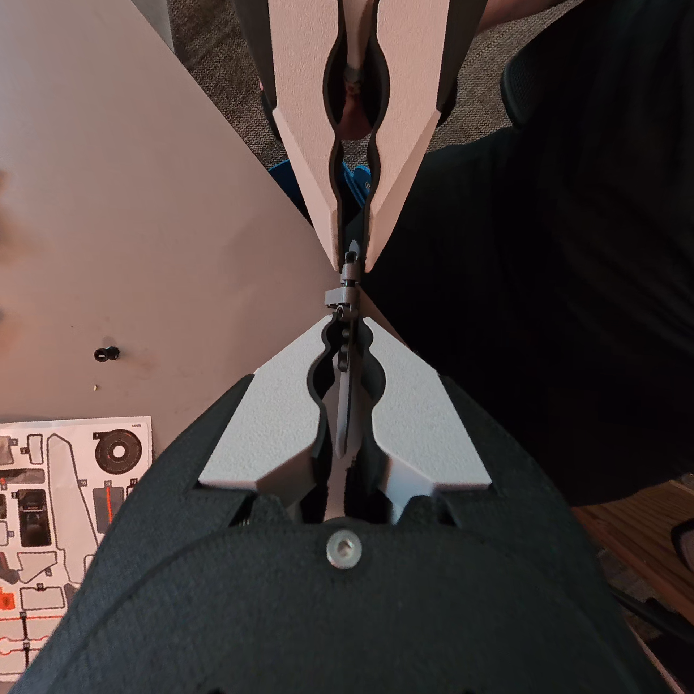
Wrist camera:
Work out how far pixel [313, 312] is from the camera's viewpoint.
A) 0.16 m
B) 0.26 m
A)
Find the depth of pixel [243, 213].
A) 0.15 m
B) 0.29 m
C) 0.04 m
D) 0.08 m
A)
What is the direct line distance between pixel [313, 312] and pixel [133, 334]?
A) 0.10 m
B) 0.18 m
A)
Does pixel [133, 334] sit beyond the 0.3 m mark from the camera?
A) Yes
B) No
B)
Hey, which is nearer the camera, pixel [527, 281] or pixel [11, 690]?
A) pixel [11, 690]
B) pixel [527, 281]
A)
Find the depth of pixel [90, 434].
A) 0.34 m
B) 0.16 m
B)
